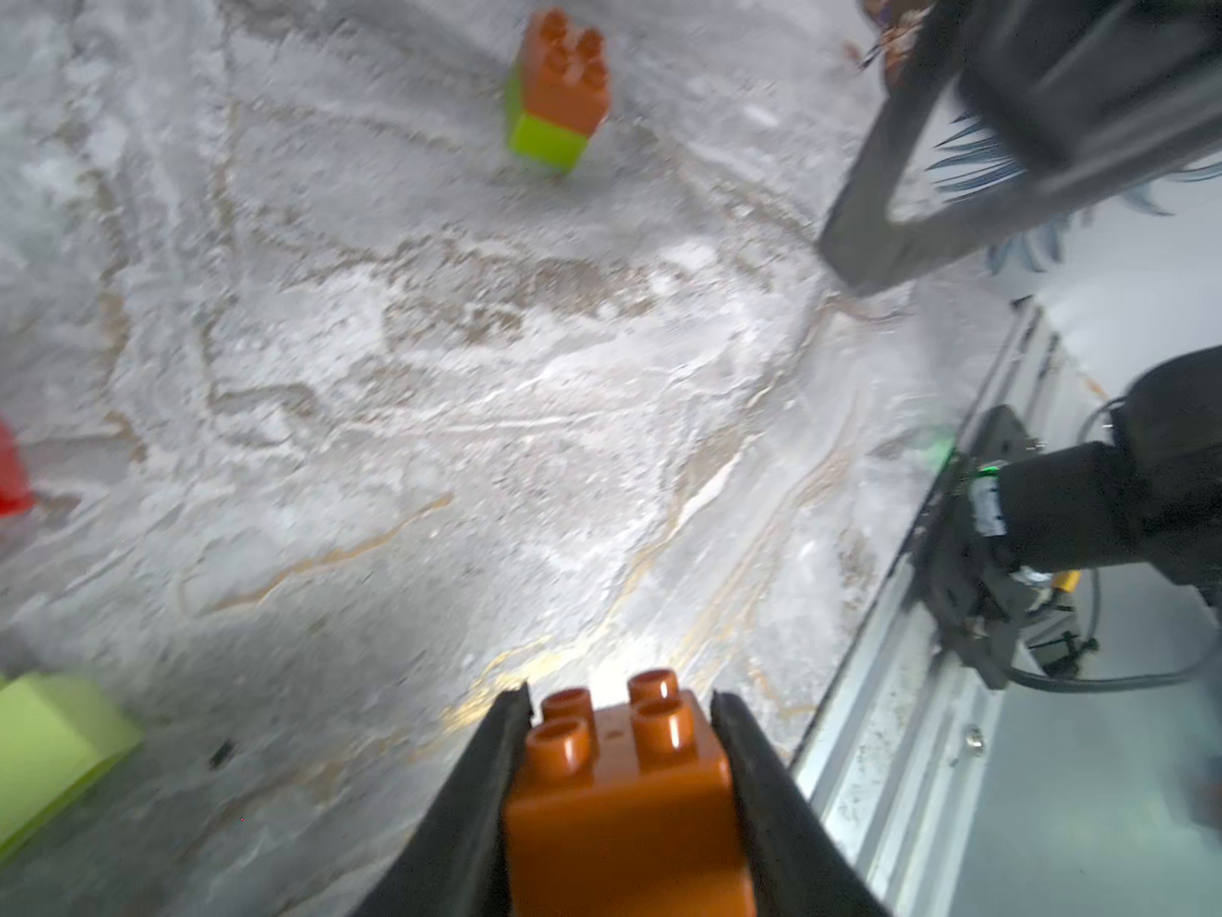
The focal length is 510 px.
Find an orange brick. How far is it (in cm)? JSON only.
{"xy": [617, 807], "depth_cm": 6.6}
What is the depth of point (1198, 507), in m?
0.22
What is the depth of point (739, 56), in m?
0.33
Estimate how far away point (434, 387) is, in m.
0.17
